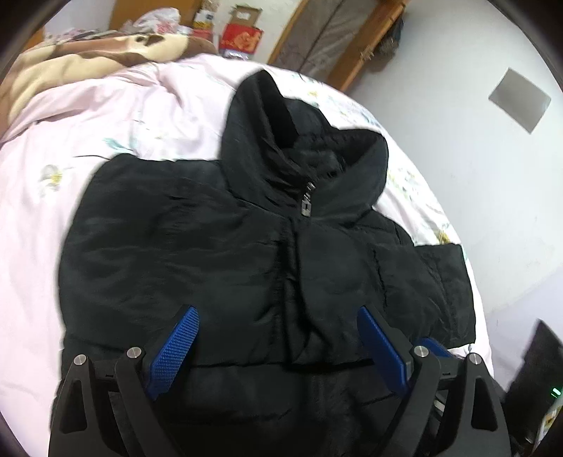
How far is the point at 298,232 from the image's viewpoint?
0.208 meters

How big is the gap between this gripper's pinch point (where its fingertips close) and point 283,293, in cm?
4.5

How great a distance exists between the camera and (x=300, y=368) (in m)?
0.169

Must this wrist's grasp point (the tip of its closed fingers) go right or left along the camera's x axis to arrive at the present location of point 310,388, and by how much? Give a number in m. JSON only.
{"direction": "right", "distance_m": 0.028}

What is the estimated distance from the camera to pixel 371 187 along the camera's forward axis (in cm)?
30.4

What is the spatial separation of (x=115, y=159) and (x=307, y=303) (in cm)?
21.5

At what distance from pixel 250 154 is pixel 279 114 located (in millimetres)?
101

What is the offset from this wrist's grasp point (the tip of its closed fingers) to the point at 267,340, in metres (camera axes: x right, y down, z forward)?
(-0.008, 0.038, 0.025)

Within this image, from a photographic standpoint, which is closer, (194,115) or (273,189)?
(273,189)

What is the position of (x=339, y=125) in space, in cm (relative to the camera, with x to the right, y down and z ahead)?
(18.2, -36.7, 56.9)

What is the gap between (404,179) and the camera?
0.470m

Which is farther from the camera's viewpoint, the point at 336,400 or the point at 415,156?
the point at 415,156

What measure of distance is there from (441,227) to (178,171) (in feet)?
1.738

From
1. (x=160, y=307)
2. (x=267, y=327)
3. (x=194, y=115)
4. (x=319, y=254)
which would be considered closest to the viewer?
(x=160, y=307)

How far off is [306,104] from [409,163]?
397 millimetres

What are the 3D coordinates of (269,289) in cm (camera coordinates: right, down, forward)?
(-0.8, 3.5, 17.0)

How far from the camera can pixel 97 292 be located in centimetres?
11.7

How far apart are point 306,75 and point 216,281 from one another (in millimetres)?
3072

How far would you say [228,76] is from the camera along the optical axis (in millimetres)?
515

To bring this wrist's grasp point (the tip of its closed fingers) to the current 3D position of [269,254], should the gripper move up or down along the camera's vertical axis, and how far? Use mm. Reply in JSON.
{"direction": "up", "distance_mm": 27}

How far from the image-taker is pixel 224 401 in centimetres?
12.9

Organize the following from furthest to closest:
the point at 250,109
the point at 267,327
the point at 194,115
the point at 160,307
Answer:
the point at 194,115 > the point at 250,109 > the point at 267,327 > the point at 160,307

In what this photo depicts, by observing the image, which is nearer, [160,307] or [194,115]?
[160,307]

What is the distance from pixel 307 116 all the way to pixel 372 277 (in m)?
0.354

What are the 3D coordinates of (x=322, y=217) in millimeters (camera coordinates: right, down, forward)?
(56, -38, 279)

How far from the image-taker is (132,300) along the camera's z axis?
0.127m

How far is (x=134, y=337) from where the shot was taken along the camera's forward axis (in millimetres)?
119
